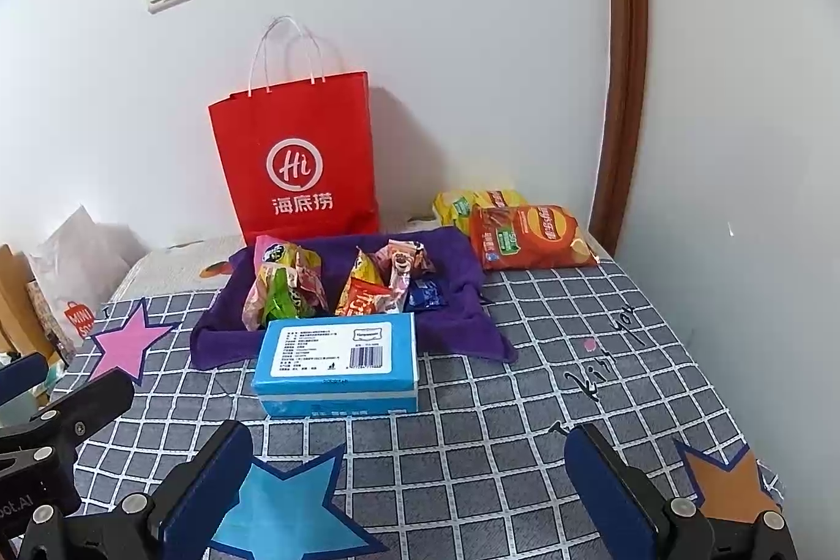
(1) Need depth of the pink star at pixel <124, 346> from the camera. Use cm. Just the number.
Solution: 44.1
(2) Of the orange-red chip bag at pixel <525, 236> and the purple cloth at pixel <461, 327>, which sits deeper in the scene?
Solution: orange-red chip bag
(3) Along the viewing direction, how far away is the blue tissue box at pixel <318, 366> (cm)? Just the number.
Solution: 33.8
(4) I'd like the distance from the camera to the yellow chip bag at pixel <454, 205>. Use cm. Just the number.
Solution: 58.9
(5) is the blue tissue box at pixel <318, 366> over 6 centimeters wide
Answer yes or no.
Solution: yes
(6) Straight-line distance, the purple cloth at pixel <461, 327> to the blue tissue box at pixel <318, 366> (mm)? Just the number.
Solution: 159
